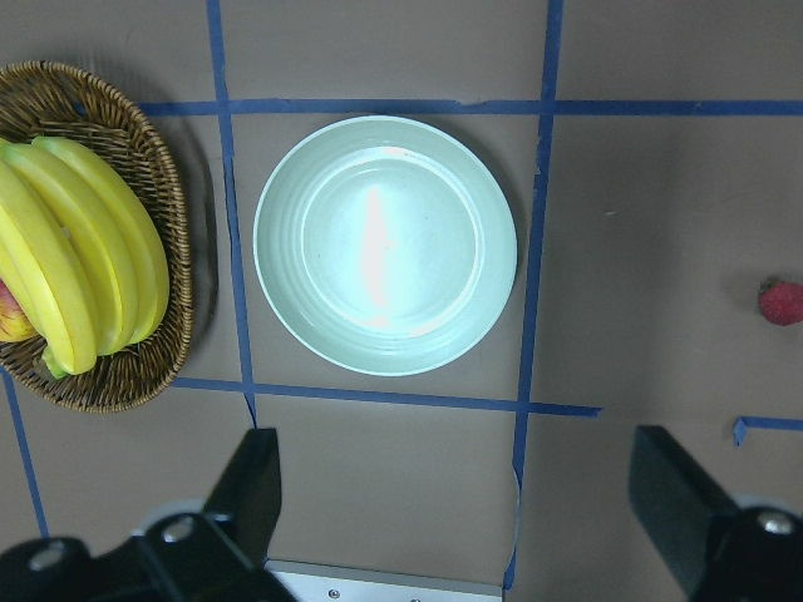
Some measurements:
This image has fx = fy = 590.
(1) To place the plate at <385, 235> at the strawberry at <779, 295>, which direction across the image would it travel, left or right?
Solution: right
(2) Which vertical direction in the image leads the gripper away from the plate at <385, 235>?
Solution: down
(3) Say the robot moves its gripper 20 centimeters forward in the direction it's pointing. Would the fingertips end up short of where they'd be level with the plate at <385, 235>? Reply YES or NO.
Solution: YES.
